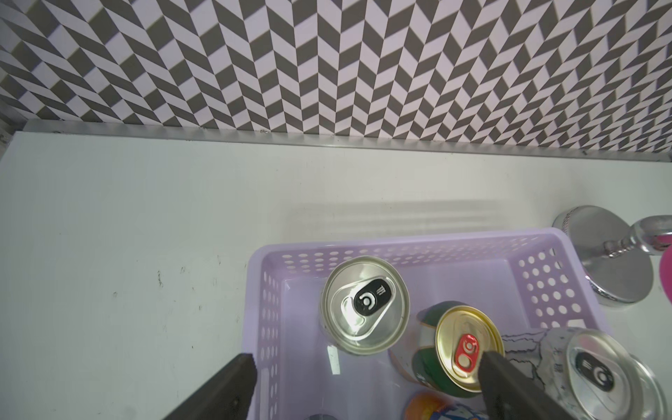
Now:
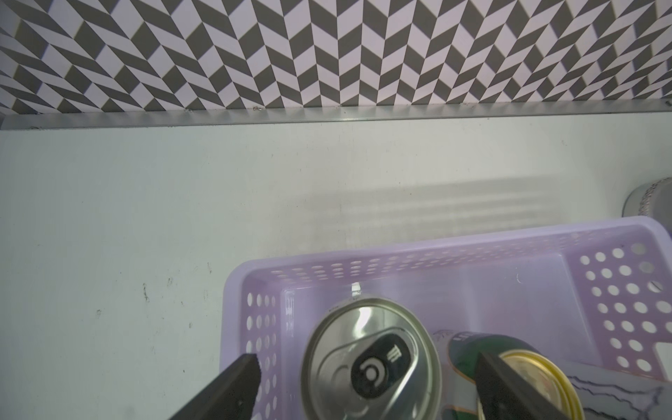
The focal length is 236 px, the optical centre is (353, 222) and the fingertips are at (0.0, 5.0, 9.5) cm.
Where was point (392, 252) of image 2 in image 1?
[378, 244]
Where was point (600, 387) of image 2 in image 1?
[518, 336]
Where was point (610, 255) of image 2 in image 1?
[537, 258]
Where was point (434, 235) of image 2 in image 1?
[408, 234]
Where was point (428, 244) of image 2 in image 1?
[404, 239]
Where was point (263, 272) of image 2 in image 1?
[277, 255]
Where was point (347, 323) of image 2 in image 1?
[351, 272]
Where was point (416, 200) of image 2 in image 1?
[395, 213]
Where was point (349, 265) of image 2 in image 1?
[343, 255]
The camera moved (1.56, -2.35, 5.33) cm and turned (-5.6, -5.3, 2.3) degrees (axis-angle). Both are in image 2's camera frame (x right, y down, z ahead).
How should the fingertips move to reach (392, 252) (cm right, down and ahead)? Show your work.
In image 1: (378, 244)
Lens distortion: small
Corrected for the turn = (378, 244) rotated by (5.6, 5.3, -2.3) degrees = (401, 220)
Shift in y = 220 - 252 = -32 px
Pixels from centre = 220 - 222 = -2 px
Depth = (focal length · move down - pixels from centre · move ahead) / shift = (236 · (-2.35) - (-2) · 5.33) / (-32) = (-554.6 - (-10.66)) / (-32) = -543.94 / (-32) = 17.0 cm
Right of the camera ≈ 2.8 cm
Down from the camera ≈ 2.0 cm
Offset = (right, down, depth) - fingertips = (2.8, 2.0, 17.0) - (0.0, 5.0, 9.5) = (2.8, -3.0, 7.5) cm
Between the fingers? no
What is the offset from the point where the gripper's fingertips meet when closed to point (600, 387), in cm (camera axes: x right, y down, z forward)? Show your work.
In image 1: (518, 336)
Lens distortion: small
Corrected for the turn = (518, 336) rotated by (5.6, 5.3, -2.3) degrees = (549, 309)
Shift in y = 309 - 387 = -78 px
Pixels from centre = 309 - 222 = 87 px
Depth = (focal length · move down - pixels from centre · move ahead) / shift = (236 · (-2.35) - 87 · 5.33) / (-78) = (-554.6 - 463.71) / (-78) = -1018.31 / (-78) = 13.1 cm
Right of the camera ≈ 13.8 cm
Down from the camera ≈ 8.6 cm
Offset = (right, down, depth) - fingertips = (13.8, 8.6, 13.1) - (0.0, 5.0, 9.5) = (13.8, 3.6, 3.6) cm
Between the fingers? no
